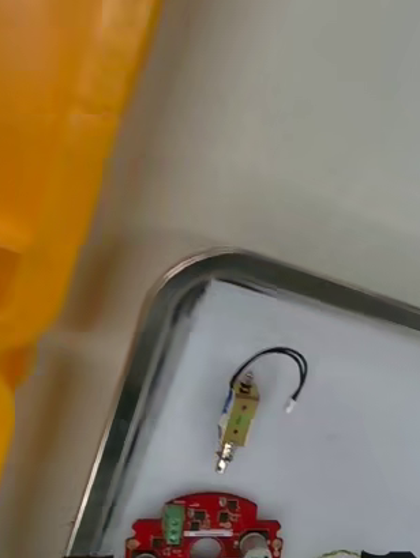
Guess how far point (2, 21) is from the lens.
A. 22.7 centimetres
B. 34.3 centimetres
A. 22.7 centimetres
Find the distance between point (184, 538) and the camera.
A. 98.6 centimetres
B. 54.0 centimetres
C. 29.6 centimetres
C. 29.6 centimetres
Point (276, 306) — depth?
A. 16.0 centimetres
B. 9.5 centimetres
C. 45.7 centimetres
D. 27.1 centimetres
D. 27.1 centimetres
